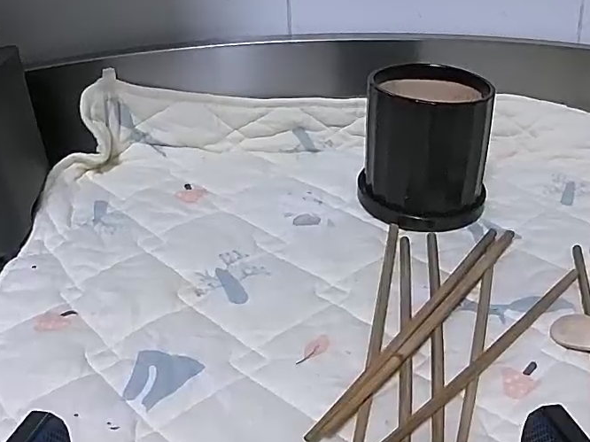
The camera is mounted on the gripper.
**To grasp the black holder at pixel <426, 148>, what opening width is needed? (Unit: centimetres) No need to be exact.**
10 centimetres

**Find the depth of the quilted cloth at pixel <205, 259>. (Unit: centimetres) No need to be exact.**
41 centimetres

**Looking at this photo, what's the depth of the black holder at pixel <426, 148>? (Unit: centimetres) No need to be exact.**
40 centimetres

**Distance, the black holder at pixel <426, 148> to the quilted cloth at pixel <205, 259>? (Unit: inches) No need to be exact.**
7 inches

